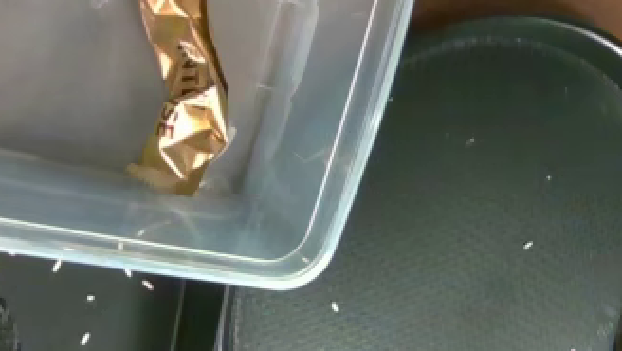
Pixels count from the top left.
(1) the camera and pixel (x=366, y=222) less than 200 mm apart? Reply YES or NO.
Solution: NO.
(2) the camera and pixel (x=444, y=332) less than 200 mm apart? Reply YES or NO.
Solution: NO.
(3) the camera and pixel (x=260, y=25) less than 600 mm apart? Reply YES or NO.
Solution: YES.
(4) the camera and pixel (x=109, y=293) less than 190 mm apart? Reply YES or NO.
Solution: NO.
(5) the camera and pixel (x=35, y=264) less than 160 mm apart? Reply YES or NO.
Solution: NO.
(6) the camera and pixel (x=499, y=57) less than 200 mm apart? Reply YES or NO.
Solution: NO.
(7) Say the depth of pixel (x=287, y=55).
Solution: Roughly 313 mm.
